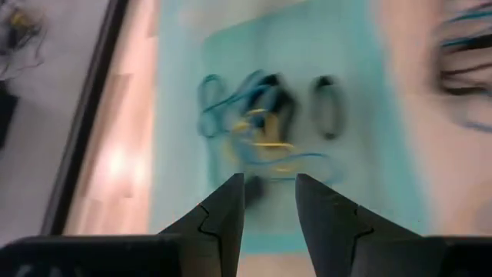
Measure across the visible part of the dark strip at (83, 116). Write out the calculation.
Physical size: about 2.4 cm
Edges: (75, 114), (93, 119)
Size in pixels = sqrt((93 - 75)^2 + (119 - 114)^2) = 19 px
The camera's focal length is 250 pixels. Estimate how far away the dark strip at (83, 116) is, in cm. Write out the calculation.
Distance from the camera = focal length * physical size / size in pixels = 250 * 2.4 / 19 = 31.6 cm
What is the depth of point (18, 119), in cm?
197.0
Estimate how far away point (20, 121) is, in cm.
195.1
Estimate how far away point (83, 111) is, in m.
0.333
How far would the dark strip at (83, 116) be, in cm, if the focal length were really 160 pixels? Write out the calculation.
Distance from the camera = focal length * physical size / size in pixels = 160 * 2.4 / 19 = 20.2 cm
